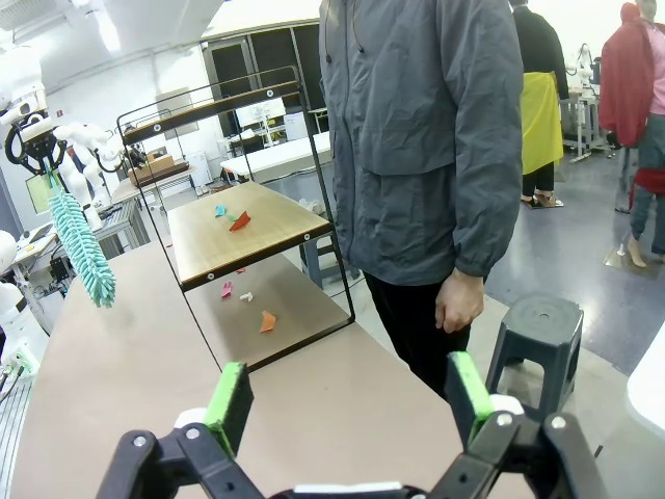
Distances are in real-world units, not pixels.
[request] distance the point at (597, 344) and the point at (634, 307)
[reply] That's roughly 369mm.
[request] Give the depth of the point at (569, 176) relative to the camera.
[reply] 3110mm.
[request] Work out how far the point at (275, 217) is from the camera's viewpoint.
[reply] The depth is 543mm.
[request] How far away does the point at (71, 469) sit from the point where this was shot?
[reply] I'd say 359mm.
[request] Is the point at (634, 307) further away from the camera than the point at (156, 368)? (Y/N)
[reply] Y
